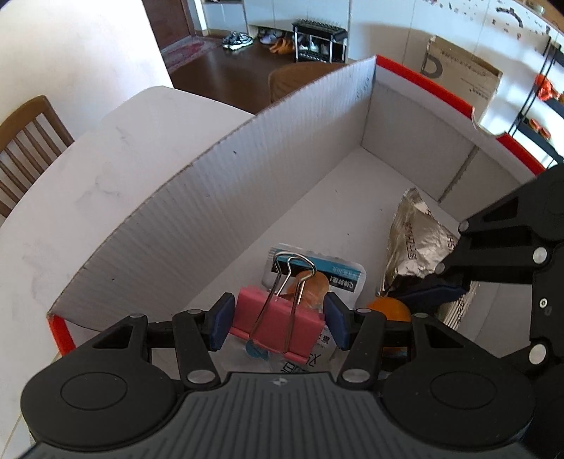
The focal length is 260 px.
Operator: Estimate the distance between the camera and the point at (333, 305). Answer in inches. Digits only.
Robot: 5.0
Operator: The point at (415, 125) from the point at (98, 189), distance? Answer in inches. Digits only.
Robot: 13.6
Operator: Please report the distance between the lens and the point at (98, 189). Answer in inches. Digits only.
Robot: 10.5
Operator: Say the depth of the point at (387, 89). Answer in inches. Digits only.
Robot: 7.0
